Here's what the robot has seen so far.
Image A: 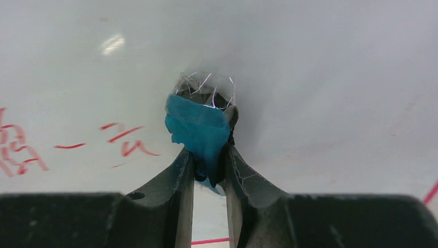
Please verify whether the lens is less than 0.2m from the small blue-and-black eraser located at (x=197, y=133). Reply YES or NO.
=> YES.
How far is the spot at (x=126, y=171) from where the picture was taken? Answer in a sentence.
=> I'd estimate 0.162m.
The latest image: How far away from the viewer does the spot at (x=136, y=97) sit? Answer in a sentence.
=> The depth is 0.127m.
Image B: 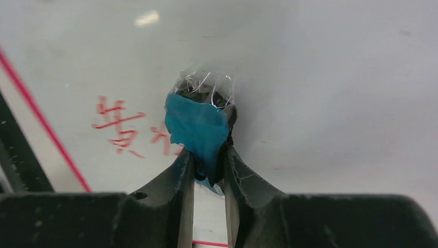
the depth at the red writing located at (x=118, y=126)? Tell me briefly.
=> Approximately 0.167m.
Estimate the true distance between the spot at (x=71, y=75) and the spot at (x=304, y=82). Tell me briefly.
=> Estimated: 0.133m.
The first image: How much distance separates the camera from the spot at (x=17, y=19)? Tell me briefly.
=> Depth: 0.092m.
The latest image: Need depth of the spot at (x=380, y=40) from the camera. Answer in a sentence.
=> Its depth is about 0.099m.
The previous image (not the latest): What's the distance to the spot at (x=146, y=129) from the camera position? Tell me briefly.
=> Estimated at 0.142m.
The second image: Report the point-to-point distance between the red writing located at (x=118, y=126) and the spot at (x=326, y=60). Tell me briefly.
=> Close to 0.135m.
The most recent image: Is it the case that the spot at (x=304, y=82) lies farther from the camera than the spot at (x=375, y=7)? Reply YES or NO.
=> YES.
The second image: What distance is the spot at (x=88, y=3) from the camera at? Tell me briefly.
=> Looks like 0.113m.
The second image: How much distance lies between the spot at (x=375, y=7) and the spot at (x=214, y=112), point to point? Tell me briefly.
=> Roughly 0.074m.
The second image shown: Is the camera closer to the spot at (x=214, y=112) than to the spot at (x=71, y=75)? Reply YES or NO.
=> YES.
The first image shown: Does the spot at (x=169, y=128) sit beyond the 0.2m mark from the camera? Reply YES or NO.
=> NO.
